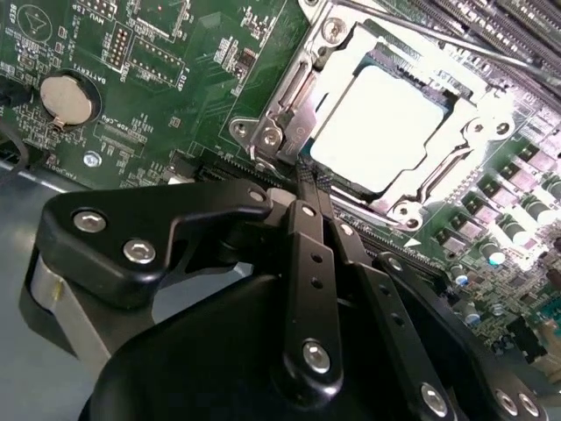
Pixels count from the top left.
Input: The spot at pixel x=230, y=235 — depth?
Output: ~106 mm.
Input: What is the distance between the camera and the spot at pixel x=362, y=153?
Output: ~143 mm.
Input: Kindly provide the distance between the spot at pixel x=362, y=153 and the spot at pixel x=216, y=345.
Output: ~103 mm.
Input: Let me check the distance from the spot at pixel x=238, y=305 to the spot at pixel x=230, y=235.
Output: ~34 mm.
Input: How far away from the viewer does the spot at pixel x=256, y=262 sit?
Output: ~112 mm.
